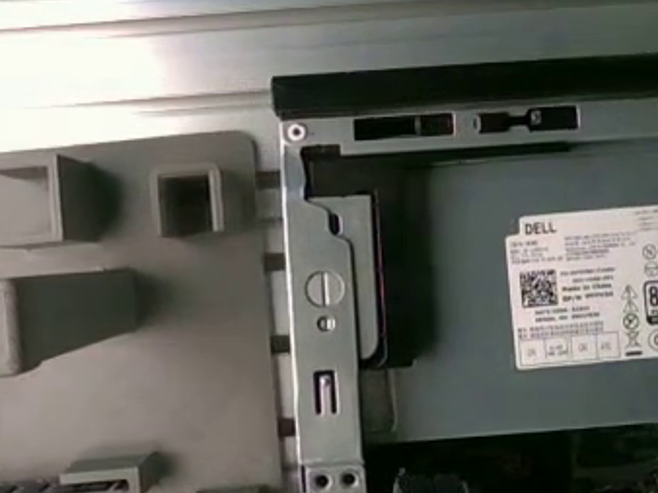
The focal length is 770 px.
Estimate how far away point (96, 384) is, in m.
0.362
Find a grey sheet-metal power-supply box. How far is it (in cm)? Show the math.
Pixel: (596, 301)
Endpoints: (596, 145), (618, 422)
Apparent size = √((618 − 596)² + (422 − 145)²) = 278 px
Real size ≈ 7.8 cm
Distance from the camera = focal length × real size ÷ apparent size = 770 × 7.8 ÷ 278 = 21.6 cm
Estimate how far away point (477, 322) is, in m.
0.213
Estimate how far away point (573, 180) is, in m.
0.215
